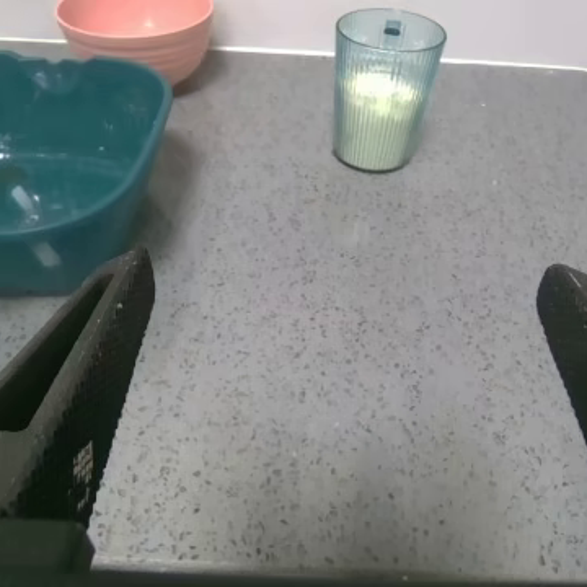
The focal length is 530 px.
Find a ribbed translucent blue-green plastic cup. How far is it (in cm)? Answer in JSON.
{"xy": [375, 90], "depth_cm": 39.6}
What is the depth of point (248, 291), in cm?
35.5
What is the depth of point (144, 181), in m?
0.329
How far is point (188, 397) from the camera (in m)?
0.297
